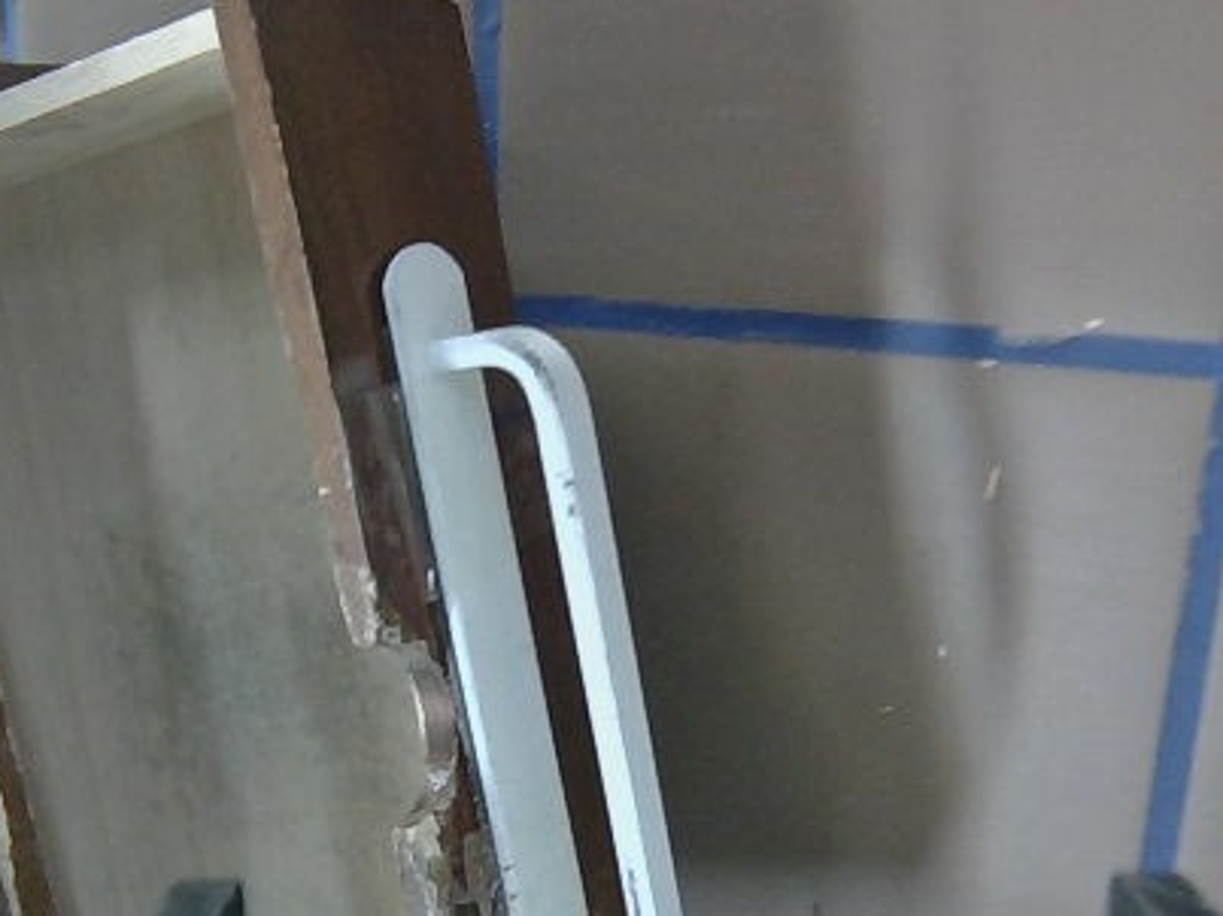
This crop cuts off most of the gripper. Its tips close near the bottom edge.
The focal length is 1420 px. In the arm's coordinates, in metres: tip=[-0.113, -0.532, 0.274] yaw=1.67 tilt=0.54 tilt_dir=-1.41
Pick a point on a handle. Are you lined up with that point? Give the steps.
Handle: at (429, 307)
Going straight down, the gripper lands at: (1152, 485)
Offset right in the image ≈ -0.124 m
Offset up in the image ≈ 0.055 m
Image right, in the arm's axes = (cos(yaw), sin(yaw)) = (cos(1.67), sin(1.67)) = (-0.099, 0.995)
Image up, in the arm's axes = (-sin(yaw), cos(yaw)) = (-0.995, -0.099)
Move = offset right * image right + offset up * image up = -0.124 * (-0.099, 0.995) + 0.055 * (-0.995, -0.099) = (-0.042, -0.129) m
Target = tip + move = (-0.113, -0.532) + (-0.042, -0.129) = (-0.155, -0.661) m
Distance to move = sqrt((-0.042)^2 + (-0.129)^2) = 0.136 m
Lined up (within 0.02 m)? 0.136 >= 0.02, so no
